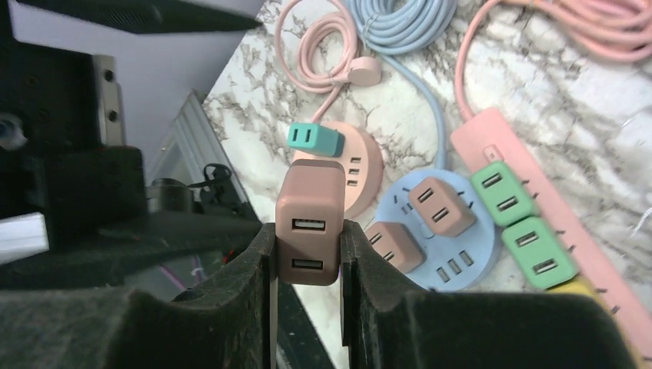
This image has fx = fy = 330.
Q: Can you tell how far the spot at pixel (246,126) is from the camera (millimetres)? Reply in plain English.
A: The camera sees the spot at pixel (246,126) at a depth of 515 mm.
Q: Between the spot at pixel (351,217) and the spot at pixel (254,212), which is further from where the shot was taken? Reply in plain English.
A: Between the spot at pixel (254,212) and the spot at pixel (351,217), the greater distance from the camera belongs to the spot at pixel (254,212).
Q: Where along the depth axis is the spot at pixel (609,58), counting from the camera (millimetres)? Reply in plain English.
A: The distance between the lens and the spot at pixel (609,58) is 235 mm.
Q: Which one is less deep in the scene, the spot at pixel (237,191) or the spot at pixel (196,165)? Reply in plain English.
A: Between the spot at pixel (237,191) and the spot at pixel (196,165), the one that comes first in depth is the spot at pixel (237,191).
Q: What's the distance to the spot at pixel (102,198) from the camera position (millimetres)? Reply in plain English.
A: The camera is separated from the spot at pixel (102,198) by 161 mm.
